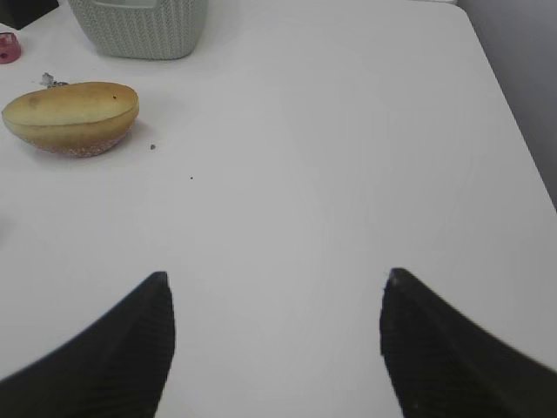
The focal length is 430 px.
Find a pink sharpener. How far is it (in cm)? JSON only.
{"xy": [10, 50], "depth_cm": 50.0}
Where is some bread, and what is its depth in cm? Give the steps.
Position in the image: (80, 119)
Edge pixels: (67, 85), (74, 156)
Size in the image = √((74 - 67)² + (156 - 85)²) = 71 px
Physical size ≈ 6.6 cm
Depth = focal length × physical size / size in the image = 430 × 6.6 / 71 = 40.0 cm
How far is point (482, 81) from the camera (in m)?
0.54
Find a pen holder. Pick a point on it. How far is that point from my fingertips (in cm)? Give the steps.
Where the fingertips would meet: pixel (275, 281), depth ≈ 12.1 cm
Pen holder: pixel (151, 30), depth ≈ 48.3 cm
Forward = object depth - fingertip depth = 48.3 - 12.1 = 36.2 cm
Right of the fingertips ≈ -14.3 cm
Down from the fingertips ≈ -20.8 cm
Straight-line distance = √(forward² + right² + down²) = √(36.2² + (-14.3)² + (-20.8)²) = 44.1 cm
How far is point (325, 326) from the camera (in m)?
0.34
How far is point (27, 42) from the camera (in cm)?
53.3
